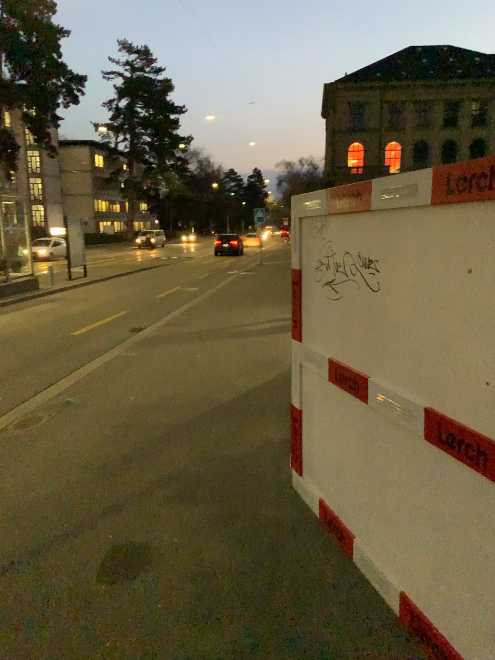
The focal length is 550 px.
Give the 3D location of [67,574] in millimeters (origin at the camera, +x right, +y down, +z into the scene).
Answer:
(-1009, 1418, 3078)

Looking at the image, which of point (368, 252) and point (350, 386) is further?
point (350, 386)

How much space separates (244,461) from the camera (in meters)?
4.55

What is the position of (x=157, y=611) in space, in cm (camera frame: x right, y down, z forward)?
(-45, 146, 278)

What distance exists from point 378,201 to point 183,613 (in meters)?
2.27

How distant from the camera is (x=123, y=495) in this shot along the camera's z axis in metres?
3.98

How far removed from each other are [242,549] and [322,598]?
62 cm

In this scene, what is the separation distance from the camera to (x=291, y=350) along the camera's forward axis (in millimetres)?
3967

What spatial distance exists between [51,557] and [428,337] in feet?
8.24

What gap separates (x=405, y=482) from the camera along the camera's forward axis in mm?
2600

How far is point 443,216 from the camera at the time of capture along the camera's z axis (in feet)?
7.15

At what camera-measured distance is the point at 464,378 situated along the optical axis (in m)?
2.14

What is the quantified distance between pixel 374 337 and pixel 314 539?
4.62 feet

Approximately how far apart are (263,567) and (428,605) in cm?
98

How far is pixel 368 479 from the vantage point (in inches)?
116

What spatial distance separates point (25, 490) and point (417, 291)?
3.23 meters

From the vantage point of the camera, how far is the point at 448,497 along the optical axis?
7.39 feet

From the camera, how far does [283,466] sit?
4434 mm

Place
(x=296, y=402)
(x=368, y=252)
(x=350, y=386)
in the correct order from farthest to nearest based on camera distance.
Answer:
(x=296, y=402)
(x=350, y=386)
(x=368, y=252)

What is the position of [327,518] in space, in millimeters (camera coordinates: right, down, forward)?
(512, 1237, 3463)

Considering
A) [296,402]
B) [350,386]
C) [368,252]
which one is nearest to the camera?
[368,252]
